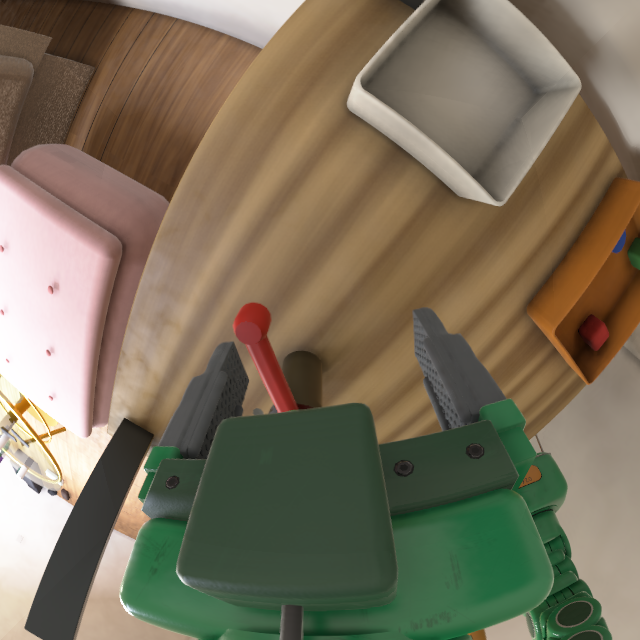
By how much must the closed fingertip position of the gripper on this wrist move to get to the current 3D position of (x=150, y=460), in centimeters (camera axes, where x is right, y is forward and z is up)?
(-6.2, -7.3, -3.4)

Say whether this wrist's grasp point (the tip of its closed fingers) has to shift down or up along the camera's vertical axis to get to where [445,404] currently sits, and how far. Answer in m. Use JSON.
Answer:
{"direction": "down", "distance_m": 0.019}

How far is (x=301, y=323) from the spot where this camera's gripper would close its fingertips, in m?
0.111

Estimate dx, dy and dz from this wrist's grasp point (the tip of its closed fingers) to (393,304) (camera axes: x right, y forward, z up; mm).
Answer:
(62, 99, 28)

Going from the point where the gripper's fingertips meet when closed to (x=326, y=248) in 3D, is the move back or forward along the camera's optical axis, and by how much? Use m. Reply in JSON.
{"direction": "forward", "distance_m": 0.076}

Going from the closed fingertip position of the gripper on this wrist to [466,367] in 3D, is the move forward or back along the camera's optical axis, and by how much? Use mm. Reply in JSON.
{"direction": "back", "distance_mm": 59}

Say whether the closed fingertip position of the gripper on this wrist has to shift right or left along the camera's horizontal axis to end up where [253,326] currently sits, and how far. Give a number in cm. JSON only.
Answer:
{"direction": "left", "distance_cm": 4.1}

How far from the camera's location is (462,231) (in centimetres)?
22.4

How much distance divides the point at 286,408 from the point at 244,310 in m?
0.075

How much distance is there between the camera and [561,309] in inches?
8.26

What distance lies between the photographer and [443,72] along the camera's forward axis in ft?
0.523

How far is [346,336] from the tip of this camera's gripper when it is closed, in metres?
0.116

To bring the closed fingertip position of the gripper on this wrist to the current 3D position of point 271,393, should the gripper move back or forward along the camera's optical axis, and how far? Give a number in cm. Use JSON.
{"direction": "forward", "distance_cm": 3.7}

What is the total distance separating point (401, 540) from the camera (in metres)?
0.045

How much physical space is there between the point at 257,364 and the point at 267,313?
3.3cm

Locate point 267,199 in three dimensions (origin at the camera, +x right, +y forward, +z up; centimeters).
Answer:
(-4.1, 21.5, 9.3)

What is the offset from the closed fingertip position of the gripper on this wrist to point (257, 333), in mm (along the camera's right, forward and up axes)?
(-39, 13, 7)

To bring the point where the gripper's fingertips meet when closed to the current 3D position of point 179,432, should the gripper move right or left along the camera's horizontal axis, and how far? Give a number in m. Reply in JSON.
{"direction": "left", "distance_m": 0.055}

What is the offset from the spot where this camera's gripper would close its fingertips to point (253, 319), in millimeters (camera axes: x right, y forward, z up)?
(-41, 11, 15)
